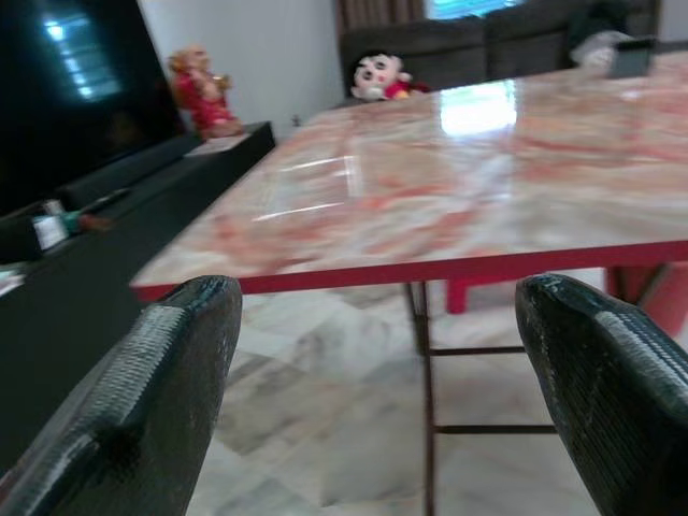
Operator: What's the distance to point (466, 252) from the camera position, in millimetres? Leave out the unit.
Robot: 343
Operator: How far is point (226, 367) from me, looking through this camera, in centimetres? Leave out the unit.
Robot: 9.5
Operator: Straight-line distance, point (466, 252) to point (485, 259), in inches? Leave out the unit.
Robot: 0.7
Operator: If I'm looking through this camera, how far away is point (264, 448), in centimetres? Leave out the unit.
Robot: 109.4
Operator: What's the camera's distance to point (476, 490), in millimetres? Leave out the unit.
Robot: 895
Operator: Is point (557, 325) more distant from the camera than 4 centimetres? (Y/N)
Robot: Y
